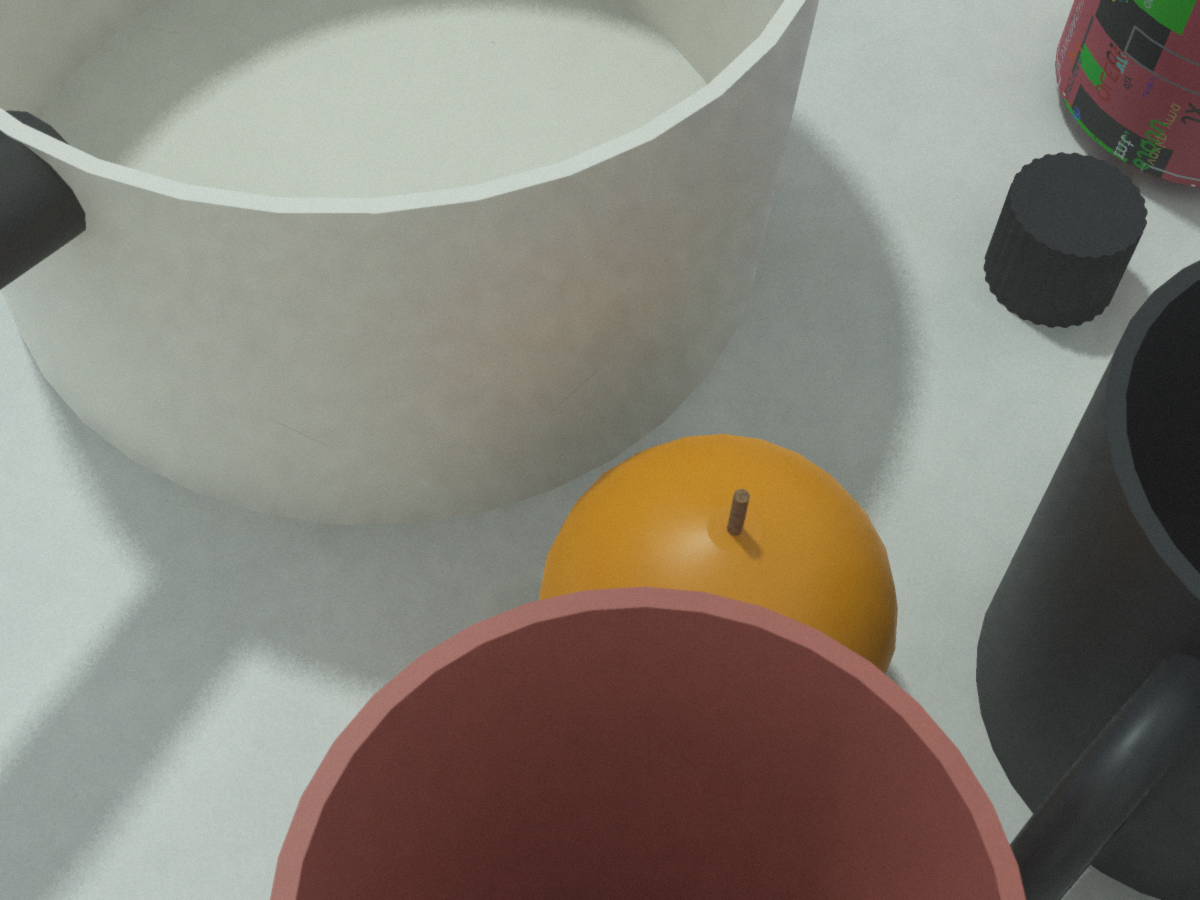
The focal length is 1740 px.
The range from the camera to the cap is 35.4 cm.
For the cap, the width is 2.8 cm.
